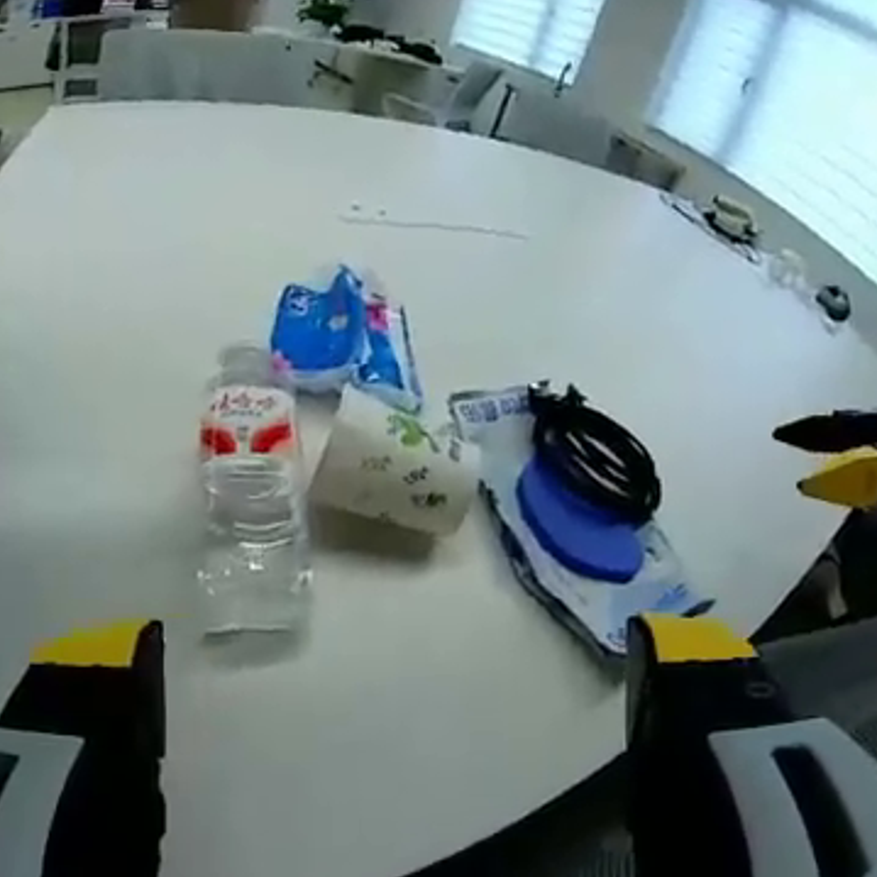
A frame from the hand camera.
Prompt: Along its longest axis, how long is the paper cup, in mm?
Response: around 77 mm

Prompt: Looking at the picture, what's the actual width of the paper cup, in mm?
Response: Looks like 55 mm.

